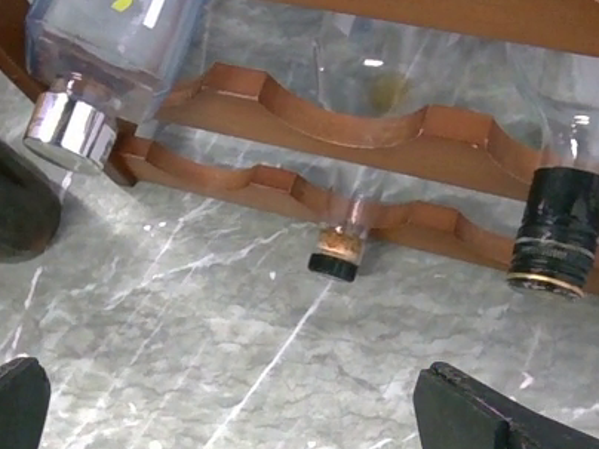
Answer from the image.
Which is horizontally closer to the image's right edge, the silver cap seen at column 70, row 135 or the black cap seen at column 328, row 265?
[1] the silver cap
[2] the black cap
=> 2
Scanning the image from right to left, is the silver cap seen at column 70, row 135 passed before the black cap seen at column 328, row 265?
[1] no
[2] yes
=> 1
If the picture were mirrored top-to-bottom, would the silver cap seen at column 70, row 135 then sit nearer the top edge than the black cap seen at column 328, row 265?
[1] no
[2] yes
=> 1
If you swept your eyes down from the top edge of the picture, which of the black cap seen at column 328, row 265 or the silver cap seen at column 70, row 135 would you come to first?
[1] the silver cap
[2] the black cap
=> 1
